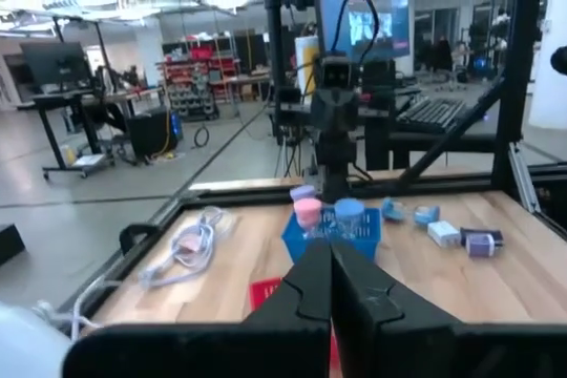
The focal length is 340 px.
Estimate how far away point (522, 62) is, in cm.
64.6
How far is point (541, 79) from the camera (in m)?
3.554
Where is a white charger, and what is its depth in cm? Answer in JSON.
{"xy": [442, 232], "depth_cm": 56.1}
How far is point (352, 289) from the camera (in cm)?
7.5
